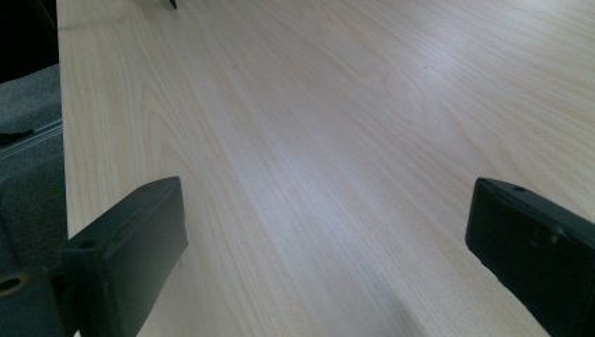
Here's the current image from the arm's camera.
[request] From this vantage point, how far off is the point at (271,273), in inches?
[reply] 6.2 inches
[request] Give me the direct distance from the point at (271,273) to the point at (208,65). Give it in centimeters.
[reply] 20.1 centimeters
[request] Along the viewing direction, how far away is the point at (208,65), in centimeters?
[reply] 27.7 centimeters
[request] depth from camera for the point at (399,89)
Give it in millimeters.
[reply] 231 millimeters
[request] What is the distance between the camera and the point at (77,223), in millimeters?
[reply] 186 millimeters
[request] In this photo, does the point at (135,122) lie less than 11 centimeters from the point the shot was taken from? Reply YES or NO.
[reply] NO
